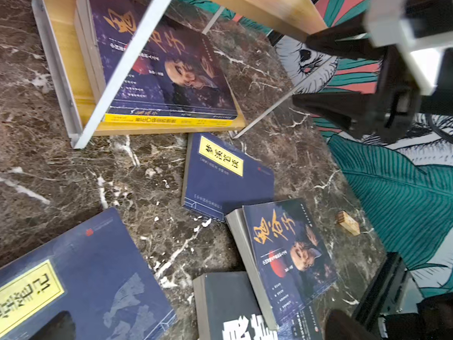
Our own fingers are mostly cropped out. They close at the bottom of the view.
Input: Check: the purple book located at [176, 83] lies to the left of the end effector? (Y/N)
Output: Y
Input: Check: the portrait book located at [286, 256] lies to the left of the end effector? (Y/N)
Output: N
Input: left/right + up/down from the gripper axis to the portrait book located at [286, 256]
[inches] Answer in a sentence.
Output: To center the portrait book located at [286, 256] on the tool axis, the gripper moves 5.5 in right and 7.6 in down.
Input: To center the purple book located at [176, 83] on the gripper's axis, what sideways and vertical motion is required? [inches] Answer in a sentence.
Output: In the gripper frame, pointing the fingers straight at the purple book located at [176, 83] calls for a shift of 0.9 in left and 1.5 in up.
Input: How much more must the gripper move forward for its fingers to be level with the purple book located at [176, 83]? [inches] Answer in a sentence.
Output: Projected onto the approach axis, the distance from the fingertips to the purple book located at [176, 83] comes to 11.5 in.
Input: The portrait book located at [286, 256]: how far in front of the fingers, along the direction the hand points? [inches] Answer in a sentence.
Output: Along where the gripper points, the separation between its tips and the portrait book located at [286, 256] is 9.5 in.
